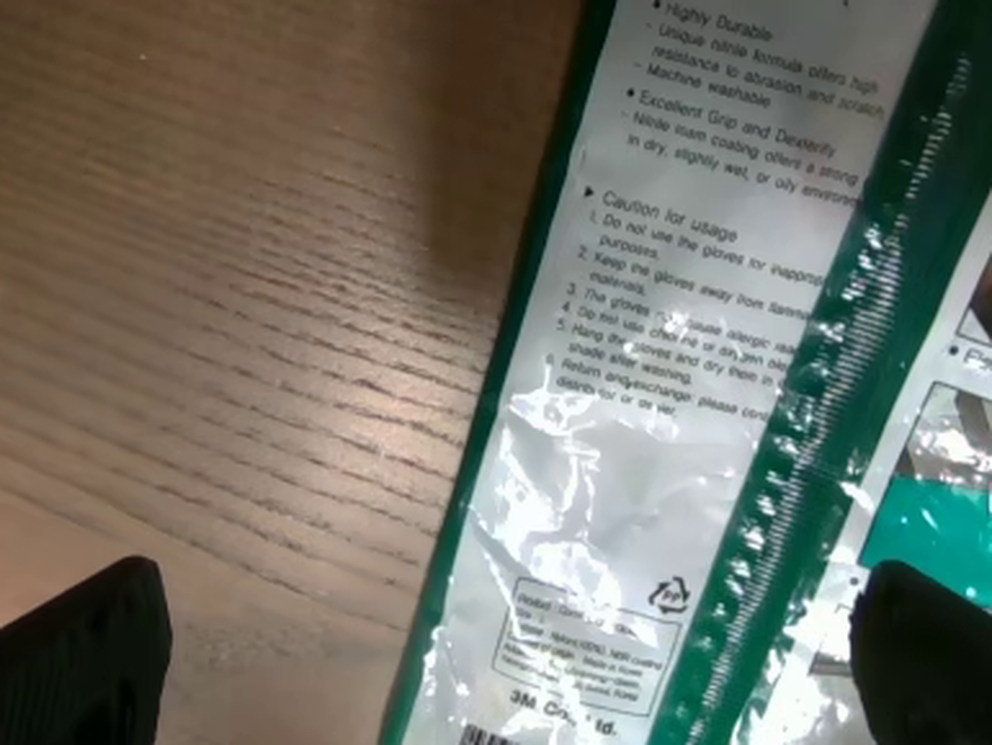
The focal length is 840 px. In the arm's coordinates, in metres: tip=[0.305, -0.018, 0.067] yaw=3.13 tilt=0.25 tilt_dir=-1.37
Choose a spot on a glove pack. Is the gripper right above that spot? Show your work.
Glove pack: pixel (836, 310)
Where the gripper would land: (518, 415)
Error right in the picture ≈ 0.056 m
Error up in the picture ≈ 0.023 m
Picture right, in the arm's axes = (cos(yaw), sin(yaw)) = (cos(3.13), sin(3.13)) = (-1.000, 0.012)
Picture up, in the arm's axes = (-sin(yaw), cos(yaw)) = (-0.012, -1.000)
Move = error right × picture right + error up × picture up = 0.056 × (-1.000, 0.012) + 0.023 × (-0.012, -1.000) = (-0.056, -0.022) m
Target = tip + move = (0.305, -0.018) + (-0.056, -0.022) = (0.249, -0.040) m
Distance to move = √((-0.056)² + (-0.022)²) = 0.060 m
Lined up (within 0.02 m)? 0.060 ≥ 0.02, so no
